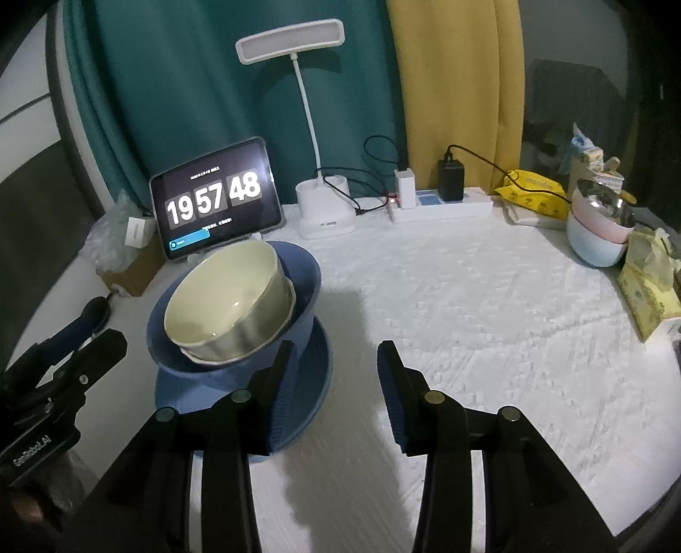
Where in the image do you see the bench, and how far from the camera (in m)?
[490,306], 0.275 m

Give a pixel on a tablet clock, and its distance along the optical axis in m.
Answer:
(215, 198), 0.436 m

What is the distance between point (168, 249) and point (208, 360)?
1.218 ft

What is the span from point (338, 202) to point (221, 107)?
31.3 centimetres

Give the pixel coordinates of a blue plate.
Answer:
(307,396)

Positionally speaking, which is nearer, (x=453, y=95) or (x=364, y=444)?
(x=364, y=444)

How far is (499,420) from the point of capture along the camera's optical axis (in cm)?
6.1

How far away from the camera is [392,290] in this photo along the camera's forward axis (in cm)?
32.5

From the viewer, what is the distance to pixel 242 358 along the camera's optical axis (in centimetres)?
17.4

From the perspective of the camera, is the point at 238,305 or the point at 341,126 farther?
the point at 341,126

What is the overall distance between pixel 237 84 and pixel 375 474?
0.60m

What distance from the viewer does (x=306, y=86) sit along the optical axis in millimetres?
343

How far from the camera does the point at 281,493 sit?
0.17m

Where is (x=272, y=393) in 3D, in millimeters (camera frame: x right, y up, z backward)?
(-22, -40, -83)

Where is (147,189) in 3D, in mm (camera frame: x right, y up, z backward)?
(-477, 223, -506)

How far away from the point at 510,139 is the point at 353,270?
0.38 m

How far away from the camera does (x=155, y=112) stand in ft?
1.20

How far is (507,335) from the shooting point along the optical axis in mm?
241

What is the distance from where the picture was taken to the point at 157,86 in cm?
32.7
